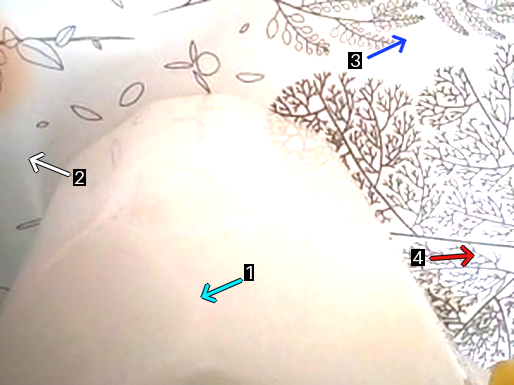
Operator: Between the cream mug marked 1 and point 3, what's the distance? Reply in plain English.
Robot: ~11.1 cm
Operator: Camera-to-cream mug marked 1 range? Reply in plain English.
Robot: 7.6 cm from the camera.
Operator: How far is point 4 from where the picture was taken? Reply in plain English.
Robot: 18.4 cm.
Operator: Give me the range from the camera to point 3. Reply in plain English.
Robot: 16.6 cm or so.
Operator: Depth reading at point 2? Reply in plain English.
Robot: 16.6 cm.
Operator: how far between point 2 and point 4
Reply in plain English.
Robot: Approximately 11.8 cm.
